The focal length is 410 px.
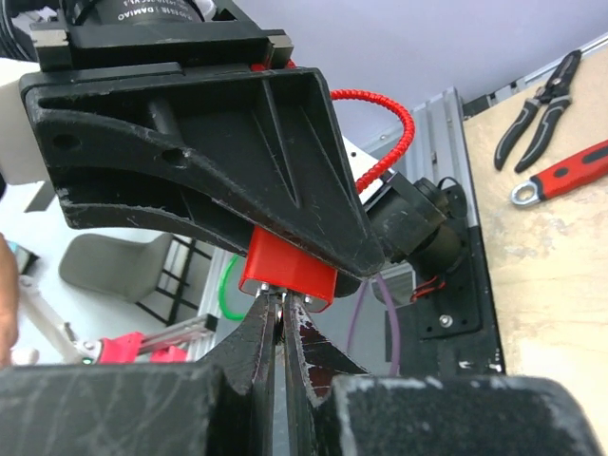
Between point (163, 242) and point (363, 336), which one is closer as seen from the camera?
point (363, 336)

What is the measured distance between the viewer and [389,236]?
1.336 feet

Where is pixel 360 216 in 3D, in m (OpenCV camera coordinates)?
(0.020, -0.004, 0.152)

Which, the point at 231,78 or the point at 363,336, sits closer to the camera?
the point at 231,78

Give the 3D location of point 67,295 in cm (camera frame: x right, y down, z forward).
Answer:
(-143.1, 41.1, 242.2)

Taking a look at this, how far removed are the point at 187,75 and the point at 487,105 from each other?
1.892 feet

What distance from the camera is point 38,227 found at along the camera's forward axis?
241.6 cm

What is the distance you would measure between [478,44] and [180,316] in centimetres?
252.2

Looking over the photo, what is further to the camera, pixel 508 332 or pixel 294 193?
pixel 508 332

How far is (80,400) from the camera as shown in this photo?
0.031 m

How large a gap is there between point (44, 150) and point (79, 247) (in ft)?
8.388

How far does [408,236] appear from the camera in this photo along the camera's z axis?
16.00 inches

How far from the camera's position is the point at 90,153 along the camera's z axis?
12.6cm

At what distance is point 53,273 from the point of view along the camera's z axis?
2.412m

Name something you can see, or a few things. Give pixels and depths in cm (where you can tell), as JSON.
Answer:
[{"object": "red-handled wrench", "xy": [595, 161], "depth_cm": 42.2}, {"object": "red ribbed cable", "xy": [408, 125]}]

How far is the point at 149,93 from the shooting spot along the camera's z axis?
129 millimetres

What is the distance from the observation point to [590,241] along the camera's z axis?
0.402m

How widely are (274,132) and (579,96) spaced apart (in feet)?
1.620
